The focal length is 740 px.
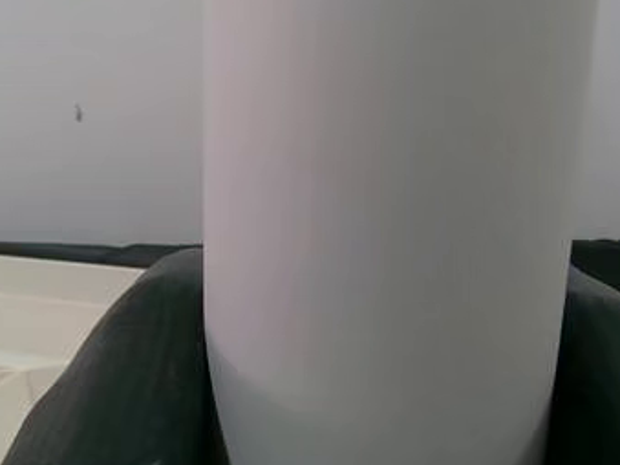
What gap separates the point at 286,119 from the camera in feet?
0.192

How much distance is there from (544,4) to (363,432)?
0.037 meters

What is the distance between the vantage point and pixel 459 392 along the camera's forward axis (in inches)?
2.42

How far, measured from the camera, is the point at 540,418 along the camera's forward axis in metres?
0.068

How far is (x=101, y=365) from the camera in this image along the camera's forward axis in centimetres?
6.3

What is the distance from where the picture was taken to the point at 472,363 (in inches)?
2.41

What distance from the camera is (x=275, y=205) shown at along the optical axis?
0.197 feet

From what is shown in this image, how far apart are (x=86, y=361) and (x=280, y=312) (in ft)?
0.058

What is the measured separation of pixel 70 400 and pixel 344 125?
31mm

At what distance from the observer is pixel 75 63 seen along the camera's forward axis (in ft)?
1.608

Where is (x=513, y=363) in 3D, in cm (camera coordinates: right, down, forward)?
(1.7, 1.1, 6.3)

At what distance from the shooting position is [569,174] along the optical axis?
0.063m

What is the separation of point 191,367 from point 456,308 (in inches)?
0.92

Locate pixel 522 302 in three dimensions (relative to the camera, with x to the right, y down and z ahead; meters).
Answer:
(0.018, 0.006, 0.062)

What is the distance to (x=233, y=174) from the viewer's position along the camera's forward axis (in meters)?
0.063

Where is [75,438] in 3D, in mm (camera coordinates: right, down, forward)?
(-18, 16, 58)

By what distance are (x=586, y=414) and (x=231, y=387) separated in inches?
1.21
